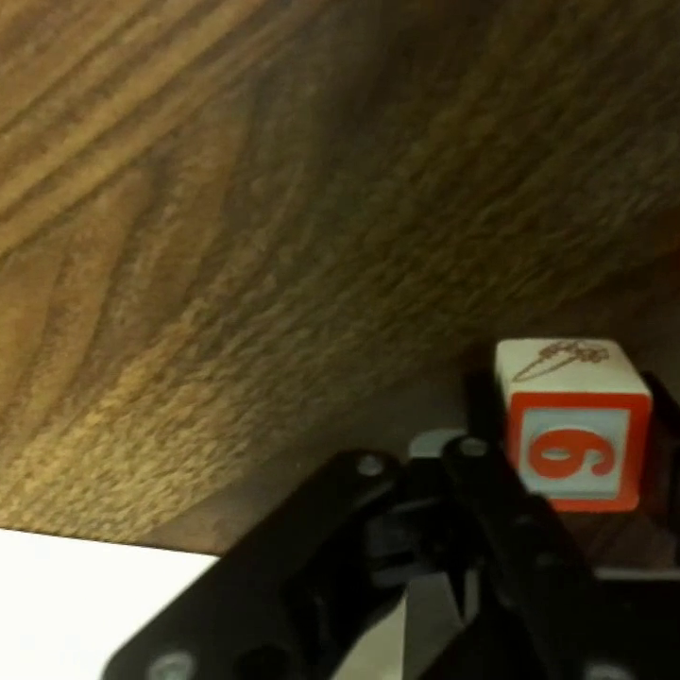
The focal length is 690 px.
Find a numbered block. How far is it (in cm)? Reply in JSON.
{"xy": [576, 395], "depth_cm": 14.5}
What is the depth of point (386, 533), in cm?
11.5
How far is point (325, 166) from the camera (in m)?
0.16
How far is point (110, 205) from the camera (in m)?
0.16
